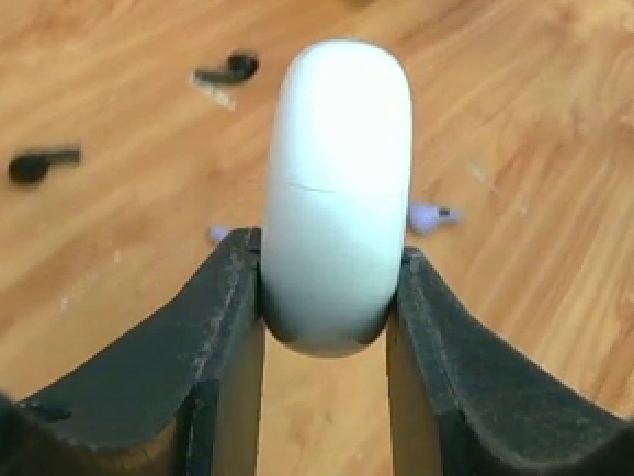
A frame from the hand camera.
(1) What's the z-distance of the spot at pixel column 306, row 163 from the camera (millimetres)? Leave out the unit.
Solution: 114
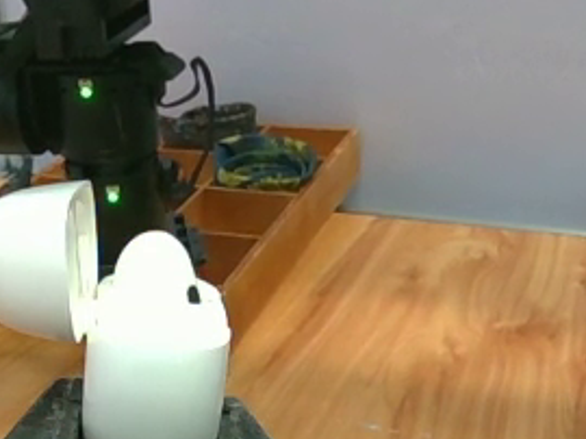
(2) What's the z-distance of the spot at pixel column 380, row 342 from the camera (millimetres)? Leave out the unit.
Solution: 579
